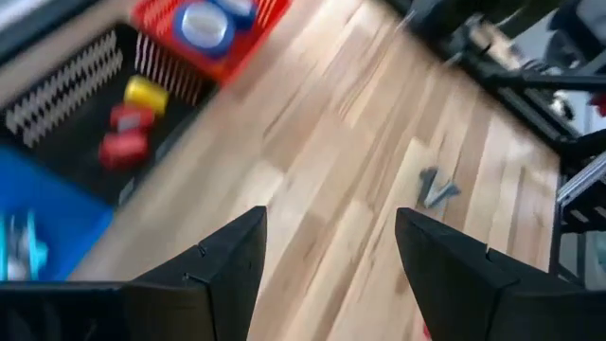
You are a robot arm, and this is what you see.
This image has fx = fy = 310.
- Is the black basket at pixel <55, 117> neither right of the centre nor in the exact middle of the photo?
1) no
2) yes
- 2
- Ignoring the half of the frame that the part of the black basket at pixel <55, 117> is missing from, which half remains to look at, left or right?
1) left
2) right
- 1
